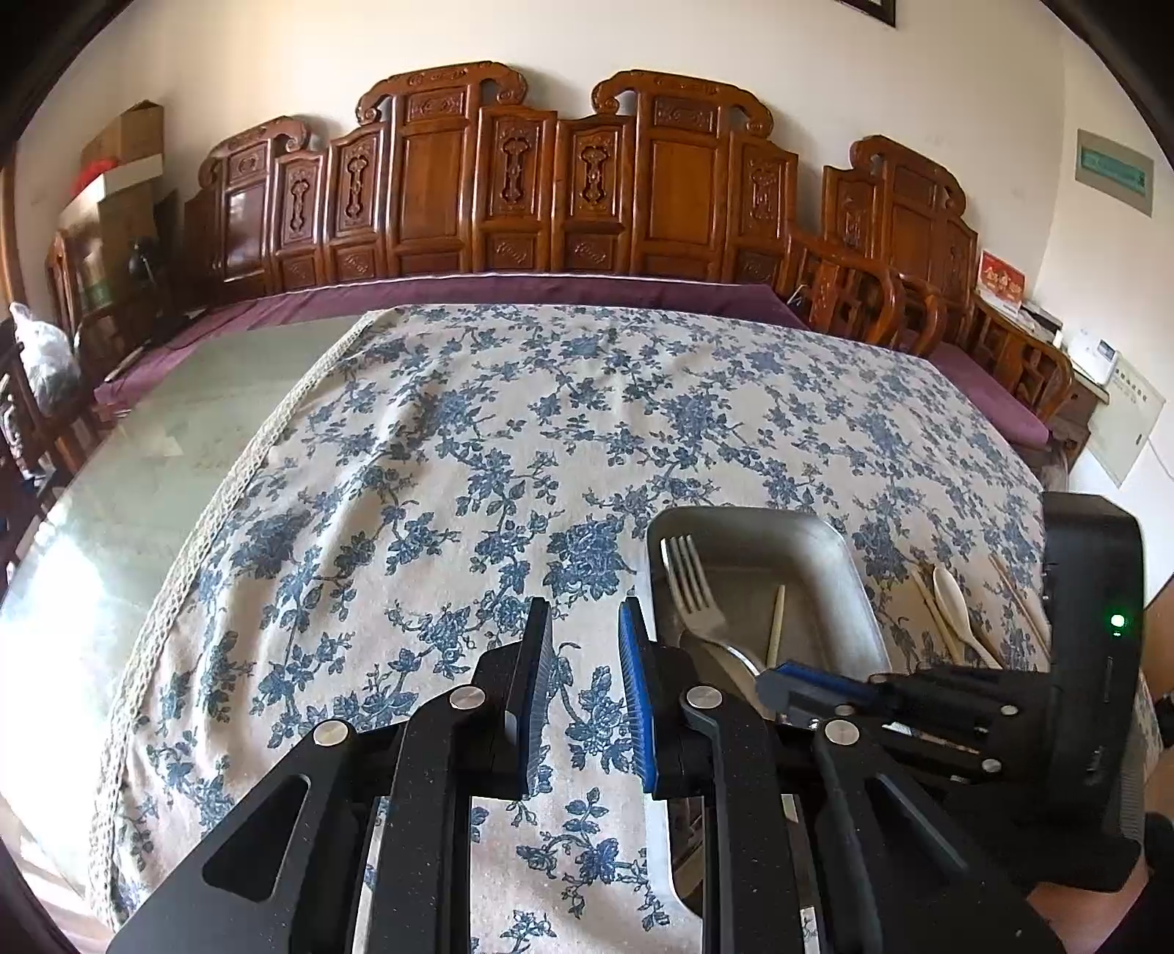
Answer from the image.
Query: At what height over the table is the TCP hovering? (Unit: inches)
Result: 4.4
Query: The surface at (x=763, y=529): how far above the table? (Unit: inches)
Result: 1.6
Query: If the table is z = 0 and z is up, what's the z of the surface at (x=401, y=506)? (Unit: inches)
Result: 0.0
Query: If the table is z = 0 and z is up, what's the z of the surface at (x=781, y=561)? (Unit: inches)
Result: 0.6
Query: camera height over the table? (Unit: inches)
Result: 8.9
